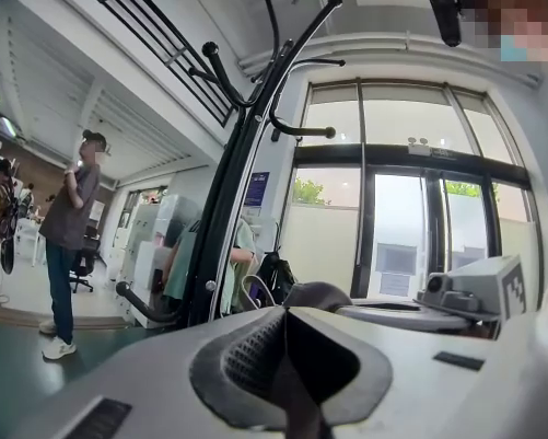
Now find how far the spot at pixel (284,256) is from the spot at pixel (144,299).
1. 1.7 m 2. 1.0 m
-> 1
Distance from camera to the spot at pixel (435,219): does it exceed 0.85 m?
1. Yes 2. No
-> 1
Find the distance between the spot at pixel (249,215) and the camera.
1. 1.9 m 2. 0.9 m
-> 1
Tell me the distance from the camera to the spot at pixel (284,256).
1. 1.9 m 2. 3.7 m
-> 1
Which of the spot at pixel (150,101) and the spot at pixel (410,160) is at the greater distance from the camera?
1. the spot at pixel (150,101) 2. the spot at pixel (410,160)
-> 2
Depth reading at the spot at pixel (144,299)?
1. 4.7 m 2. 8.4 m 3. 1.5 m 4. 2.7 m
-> 3
